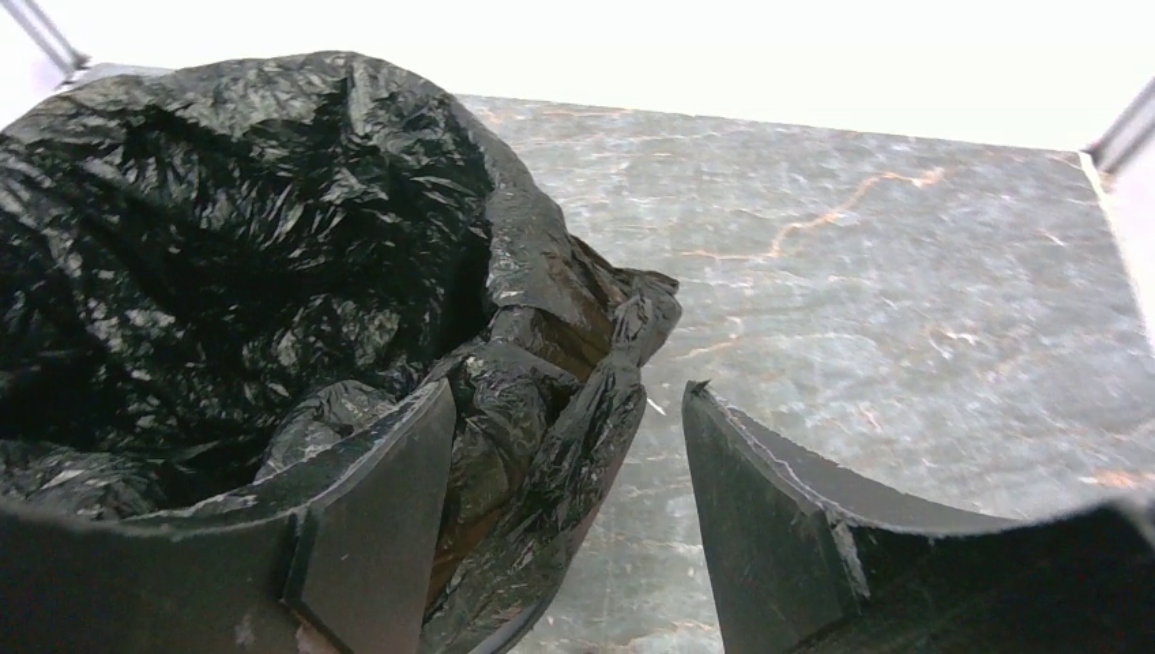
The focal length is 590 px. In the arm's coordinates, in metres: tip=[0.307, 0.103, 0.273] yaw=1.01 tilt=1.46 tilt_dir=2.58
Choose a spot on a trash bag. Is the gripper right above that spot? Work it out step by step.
Trash bag: pixel (290, 251)
Going straight down, the gripper lands at: (575, 437)
Gap right in the image ~ -0.134 m
Gap up in the image ~ 0.110 m
Image right, in the arm's axes = (cos(yaw), sin(yaw)) = (cos(1.01), sin(1.01)) = (0.532, 0.847)
Image up, in the arm's axes = (-sin(yaw), cos(yaw)) = (-0.847, 0.532)
Move = gap right * image right + gap up * image up = -0.134 * (0.532, 0.847) + 0.110 * (-0.847, 0.532) = (-0.164, -0.055) m
Goal = tip + move = (0.307, 0.103) + (-0.164, -0.055) = (0.143, 0.048) m
Length of the move = sqrt((-0.164)**2 + (-0.055)**2) = 0.173 m
Lined up (within 0.02 m)? 0.173 >= 0.02, so no
